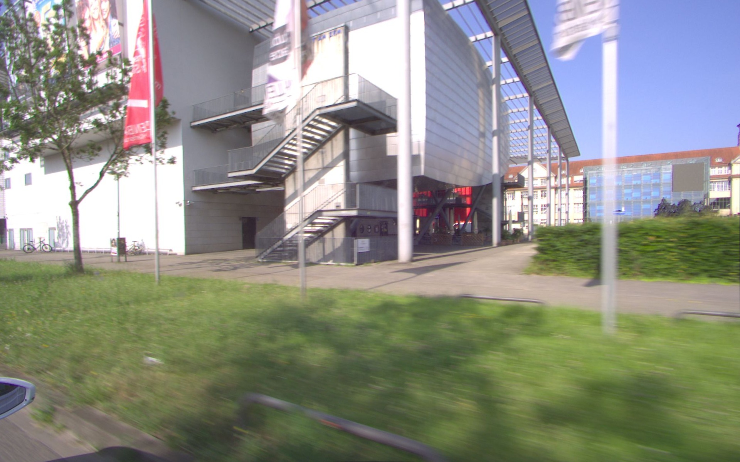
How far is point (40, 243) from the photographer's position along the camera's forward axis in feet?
120

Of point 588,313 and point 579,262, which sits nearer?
point 588,313

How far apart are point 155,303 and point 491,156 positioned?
94.4ft

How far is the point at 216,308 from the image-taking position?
21.7 ft

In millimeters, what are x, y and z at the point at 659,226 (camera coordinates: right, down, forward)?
(7414, -277, 9707)

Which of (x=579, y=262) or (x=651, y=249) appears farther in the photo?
(x=579, y=262)

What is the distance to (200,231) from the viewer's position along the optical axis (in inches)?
991

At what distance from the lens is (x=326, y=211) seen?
51.9 ft

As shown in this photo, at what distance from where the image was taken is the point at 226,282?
32.9 ft

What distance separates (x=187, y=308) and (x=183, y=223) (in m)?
19.9

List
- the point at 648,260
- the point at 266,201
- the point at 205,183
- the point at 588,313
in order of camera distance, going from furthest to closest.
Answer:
the point at 266,201, the point at 205,183, the point at 648,260, the point at 588,313

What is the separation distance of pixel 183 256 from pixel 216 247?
13.4 ft

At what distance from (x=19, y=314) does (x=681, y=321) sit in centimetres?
983

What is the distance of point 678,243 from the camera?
941cm

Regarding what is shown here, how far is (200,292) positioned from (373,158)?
1437cm

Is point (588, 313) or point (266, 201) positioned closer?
point (588, 313)

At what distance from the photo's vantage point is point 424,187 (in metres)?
24.2

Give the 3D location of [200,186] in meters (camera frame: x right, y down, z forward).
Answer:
(-10.95, -3.21, 24.34)

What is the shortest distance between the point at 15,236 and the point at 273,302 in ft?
163

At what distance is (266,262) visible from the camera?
1712 centimetres

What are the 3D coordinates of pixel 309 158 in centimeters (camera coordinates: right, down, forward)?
(-300, -382, 1874)

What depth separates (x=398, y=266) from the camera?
14.5m

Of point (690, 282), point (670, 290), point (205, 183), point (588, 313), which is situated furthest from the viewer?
point (205, 183)
